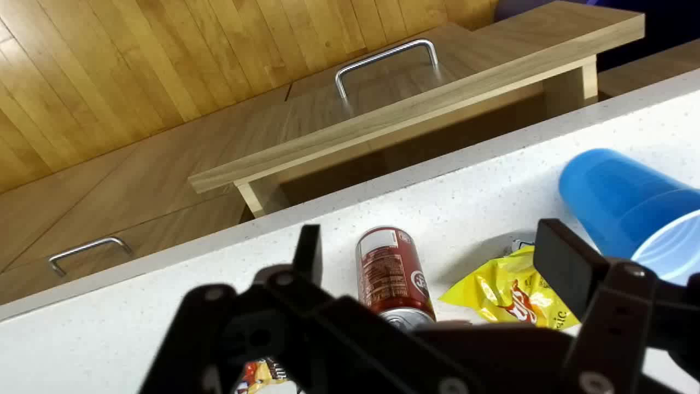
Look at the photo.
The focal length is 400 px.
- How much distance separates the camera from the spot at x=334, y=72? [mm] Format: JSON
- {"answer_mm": 969}
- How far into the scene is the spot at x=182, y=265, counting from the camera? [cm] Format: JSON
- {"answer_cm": 38.1}
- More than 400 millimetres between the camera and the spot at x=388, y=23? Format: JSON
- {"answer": true}
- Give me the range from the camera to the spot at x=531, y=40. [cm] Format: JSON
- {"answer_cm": 37.5}
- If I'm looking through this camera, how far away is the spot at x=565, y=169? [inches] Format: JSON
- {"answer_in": 13.6}
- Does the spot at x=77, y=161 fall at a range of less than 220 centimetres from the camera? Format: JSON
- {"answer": true}
